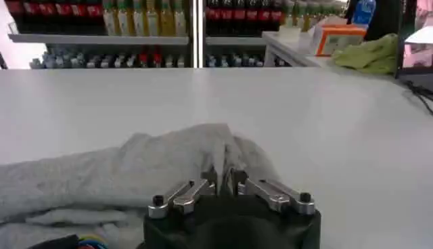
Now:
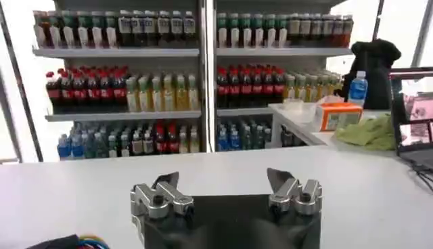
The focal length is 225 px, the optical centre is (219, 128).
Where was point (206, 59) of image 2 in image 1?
out of view
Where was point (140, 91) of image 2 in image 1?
[118, 9]
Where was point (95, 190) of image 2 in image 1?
[61, 95]
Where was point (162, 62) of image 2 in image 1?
out of view
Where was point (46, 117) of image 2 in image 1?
[10, 36]
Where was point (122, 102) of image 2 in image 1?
[98, 23]
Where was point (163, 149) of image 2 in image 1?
hidden
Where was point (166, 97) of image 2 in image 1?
[149, 19]
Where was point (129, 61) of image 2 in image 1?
out of view
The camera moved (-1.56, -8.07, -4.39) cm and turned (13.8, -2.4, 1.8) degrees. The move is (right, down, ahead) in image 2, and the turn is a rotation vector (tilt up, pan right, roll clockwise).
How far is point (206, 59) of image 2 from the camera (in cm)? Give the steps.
Match in image 1: out of view, so can't triangulate
Depth ≈ 116.5 cm
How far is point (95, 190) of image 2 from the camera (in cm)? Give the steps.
Match in image 1: (61, 95)
Lens distortion: small
Corrected for the turn = (61, 95) rotated by (-13.8, 2.4, -1.8) degrees = (75, 154)
Shift in y = 154 − 190 = -36 px
Pixels from centre = 154 − 128 = 26 px
Depth = (focal length × move down − pixels from centre × move ahead) / shift = (225 × (-8.07) − 26 × (-4.39)) / (-36) = (-1815.75 − (-114.14)) / (-36) = -1701.61 / (-36) = 47.3 cm
